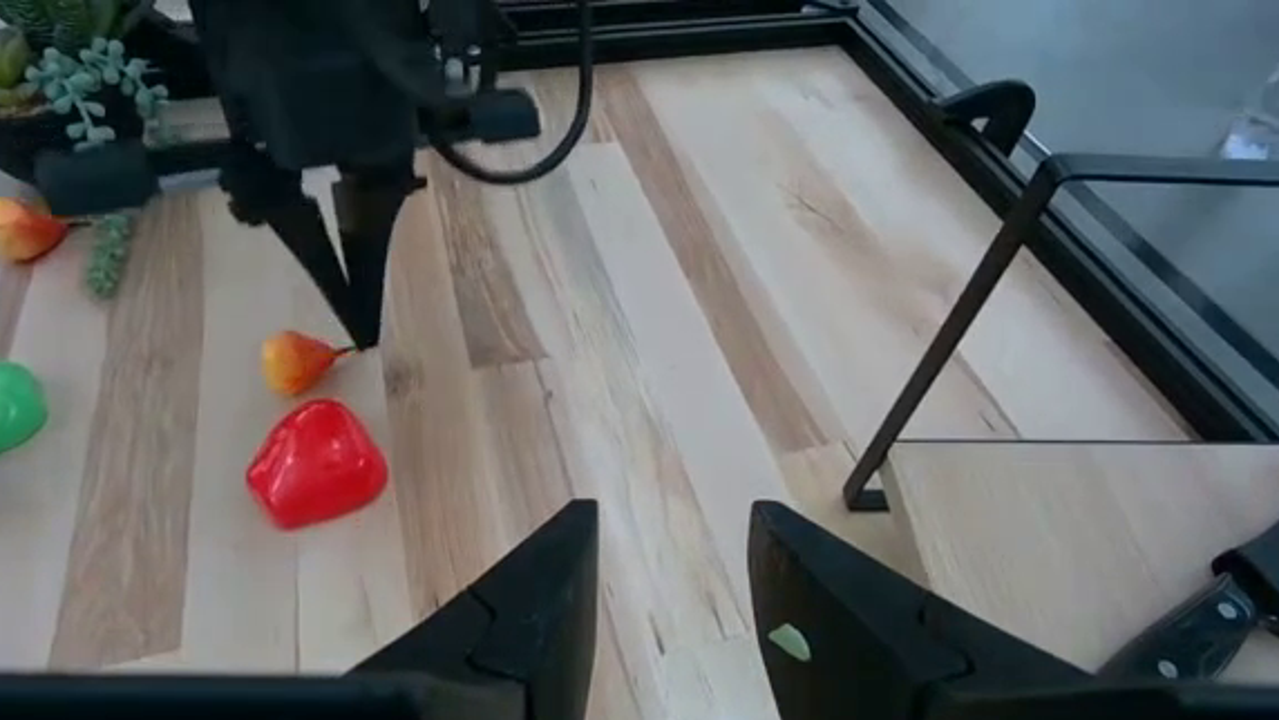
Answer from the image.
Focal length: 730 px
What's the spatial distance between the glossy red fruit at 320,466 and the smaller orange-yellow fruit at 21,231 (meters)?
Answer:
0.242 meters
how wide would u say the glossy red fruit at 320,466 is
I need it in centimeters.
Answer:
5.1 centimeters
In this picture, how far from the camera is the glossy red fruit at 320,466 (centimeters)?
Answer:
30.5 centimeters
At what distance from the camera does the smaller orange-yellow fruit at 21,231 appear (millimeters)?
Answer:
387 millimeters
